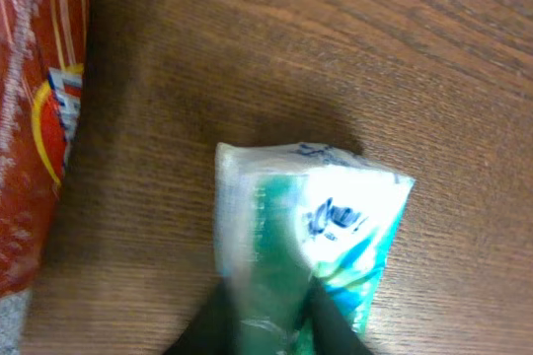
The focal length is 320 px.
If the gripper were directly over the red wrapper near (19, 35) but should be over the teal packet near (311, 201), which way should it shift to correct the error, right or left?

right

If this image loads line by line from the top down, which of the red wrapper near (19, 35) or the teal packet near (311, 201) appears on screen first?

the red wrapper

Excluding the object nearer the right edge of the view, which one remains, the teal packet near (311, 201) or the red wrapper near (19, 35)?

the red wrapper

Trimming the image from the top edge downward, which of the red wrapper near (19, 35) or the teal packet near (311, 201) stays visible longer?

the teal packet

